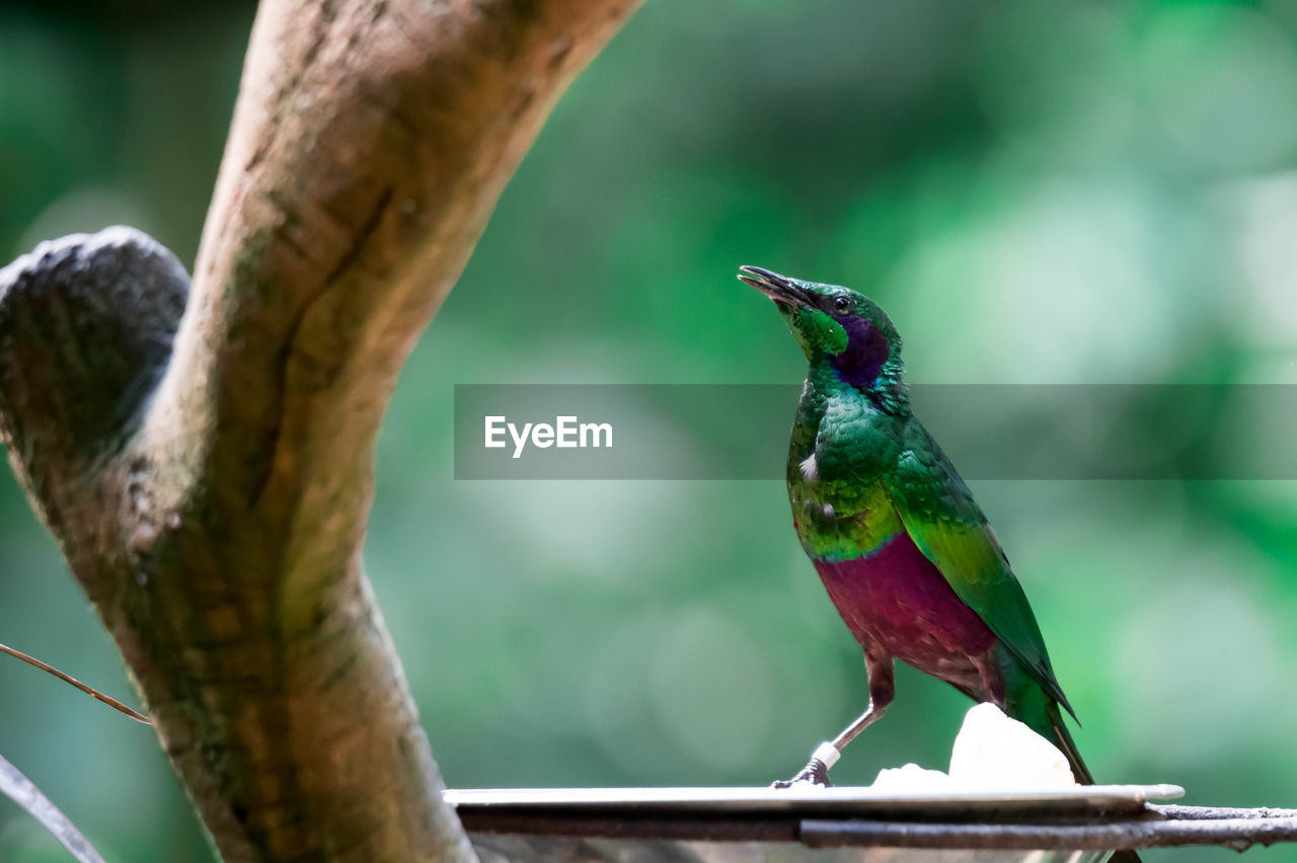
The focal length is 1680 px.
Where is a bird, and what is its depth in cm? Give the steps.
Position in the image: (899, 530)
Opposite edges: (785, 277), (1122, 857)
Apparent size = √((1122 − 785)² + (857 − 277)²) = 671 px
Real size ≈ 23.0 cm
Depth = focal length × real size / apparent size = 1680 × 23.0 / 671 = 57.6 cm
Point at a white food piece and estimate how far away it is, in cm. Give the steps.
Position in the image: (1005, 756)
Opposite edges: (955, 740), (1075, 780)
Apparent size = √((1075 − 955)² + (780 − 740)²) = 126 px
Real size ≈ 3.8 cm
Depth = focal length × real size / apparent size = 1680 × 3.8 / 126 = 50.7 cm
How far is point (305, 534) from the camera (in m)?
0.347
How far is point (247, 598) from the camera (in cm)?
35.0
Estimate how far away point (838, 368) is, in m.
0.599
